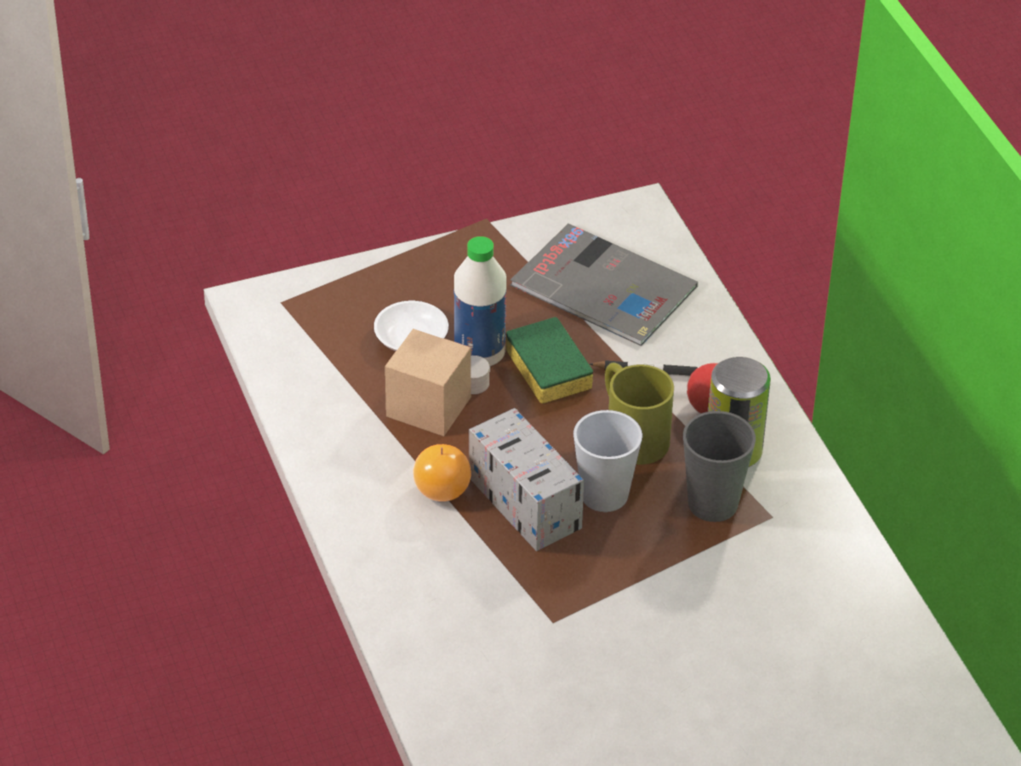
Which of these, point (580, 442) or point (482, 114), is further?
point (482, 114)

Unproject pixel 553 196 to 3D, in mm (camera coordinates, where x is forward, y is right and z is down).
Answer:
(4737, 74, -322)

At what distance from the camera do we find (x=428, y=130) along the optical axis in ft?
15.946

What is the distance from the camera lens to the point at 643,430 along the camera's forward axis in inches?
121.53

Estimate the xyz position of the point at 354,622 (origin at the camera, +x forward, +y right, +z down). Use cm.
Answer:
(295.1, -16.8, 25.7)

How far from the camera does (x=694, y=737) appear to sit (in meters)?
2.845

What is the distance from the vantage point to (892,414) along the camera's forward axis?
3648 millimetres

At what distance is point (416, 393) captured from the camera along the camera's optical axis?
312.5cm

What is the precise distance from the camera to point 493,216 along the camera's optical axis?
15.406 feet

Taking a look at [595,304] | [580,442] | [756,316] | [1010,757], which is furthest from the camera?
[756,316]

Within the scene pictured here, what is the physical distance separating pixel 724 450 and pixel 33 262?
55.53 inches

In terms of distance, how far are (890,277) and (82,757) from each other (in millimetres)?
1312

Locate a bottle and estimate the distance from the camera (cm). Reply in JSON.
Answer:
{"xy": [481, 302], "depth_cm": 316.4}

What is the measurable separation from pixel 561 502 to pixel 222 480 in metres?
1.338

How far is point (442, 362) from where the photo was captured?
10.246 ft

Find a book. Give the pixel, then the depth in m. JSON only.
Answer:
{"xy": [604, 283], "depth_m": 3.331}

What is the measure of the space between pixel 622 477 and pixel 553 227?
494 mm

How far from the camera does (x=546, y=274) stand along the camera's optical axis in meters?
3.342
